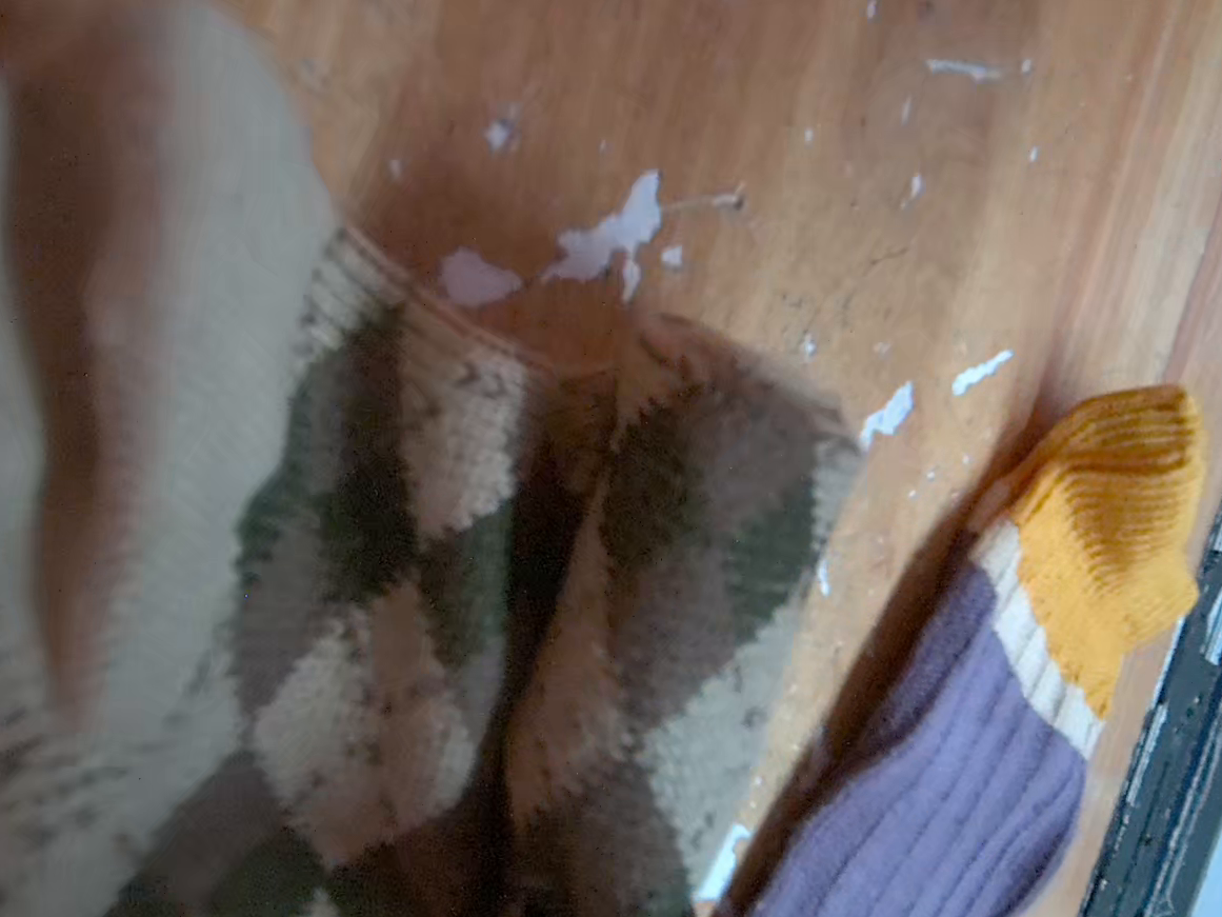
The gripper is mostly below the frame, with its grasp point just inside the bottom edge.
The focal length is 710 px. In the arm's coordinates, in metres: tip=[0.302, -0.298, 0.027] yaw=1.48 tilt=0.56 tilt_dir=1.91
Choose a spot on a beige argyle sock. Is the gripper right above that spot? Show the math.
Beige argyle sock: at (336, 566)
Going straight down, the gripper lands at: (538, 836)
Offset right in the image ≈ -0.026 m
Offset up in the image ≈ 0.048 m
Image right, in the arm's axes = (cos(yaw), sin(yaw)) = (cos(1.48), sin(1.48)) = (0.091, 0.996)
Image up, in the arm's axes = (-sin(yaw), cos(yaw)) = (-0.996, 0.091)
Move = offset right × image right + offset up × image up = -0.026 × (0.091, 0.996) + 0.048 × (-0.996, 0.091) = (-0.050, -0.022) m
Goal = tip + move = (0.302, -0.298) + (-0.050, -0.022) = (0.252, -0.320) m
Length of the move = √((-0.050)² + (-0.022)²) = 0.055 m
Lined up (within 0.02 m)? 0.055 ≥ 0.02, so no
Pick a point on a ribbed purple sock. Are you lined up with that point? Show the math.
Ribbed purple sock: at (904, 877)
Going straight down, the gripper lands at: (538, 836)
Offset right in the image ≈ 0.078 m
Offset up in the image ≈ -0.034 m
Image right, in the arm's axes = (cos(yaw), sin(yaw)) = (cos(1.48), sin(1.48)) = (0.091, 0.996)
Image up, in the arm's axes = (-sin(yaw), cos(yaw)) = (-0.996, 0.091)
Move = offset right × image right + offset up × image up = 0.078 × (0.091, 0.996) + (-0.034) × (-0.996, 0.091) = (0.041, 0.075) m
Goal = tip + move = (0.302, -0.298) + (0.041, 0.075) = (0.343, -0.223) m
Length of the move = √(0.041² + 0.075²) = 0.085 m
Lined up (within 0.02 m)? 0.085 ≥ 0.02, so no
